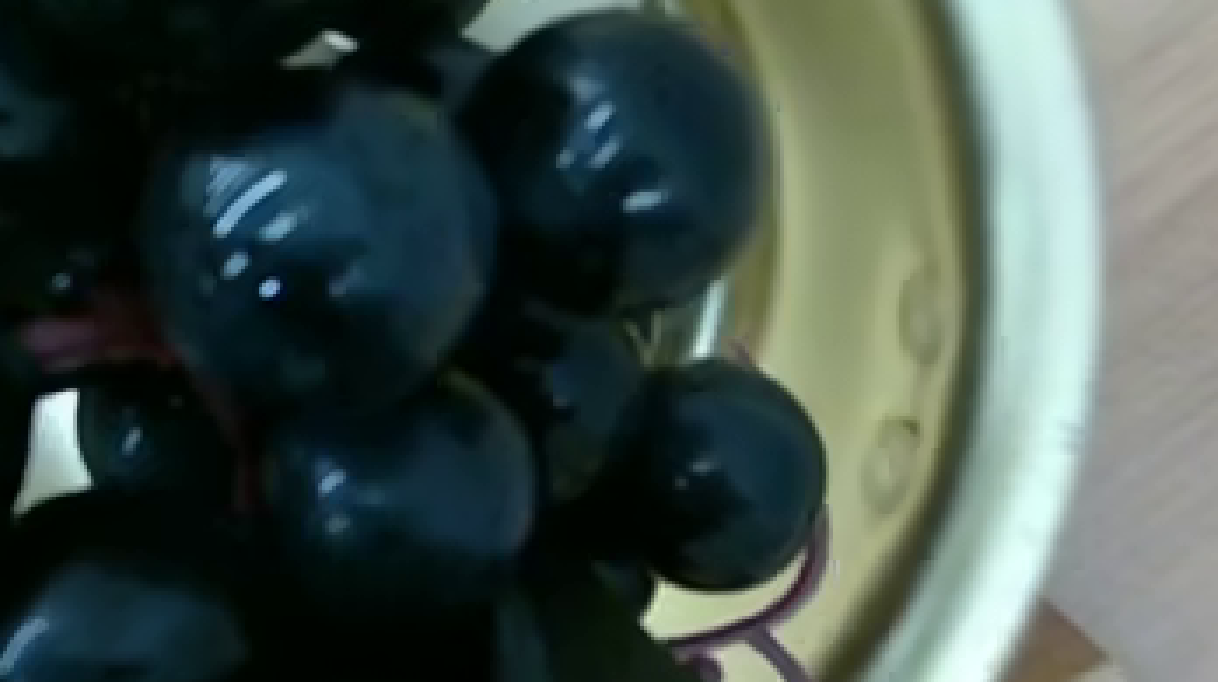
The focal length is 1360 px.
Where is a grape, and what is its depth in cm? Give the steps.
Pixel: (239, 225)
Edge pixels: (269, 124), (388, 401)
Apparent span = √((388 - 269)² + (401 - 124)²) = 301 px
Actual span ≈ 1.8 cm
Depth = focal length × actual span / apparent span = 1360 × 1.8 / 301 = 8.1 cm
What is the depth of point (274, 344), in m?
0.08
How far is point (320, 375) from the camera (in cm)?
8.1
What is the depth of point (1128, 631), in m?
0.19
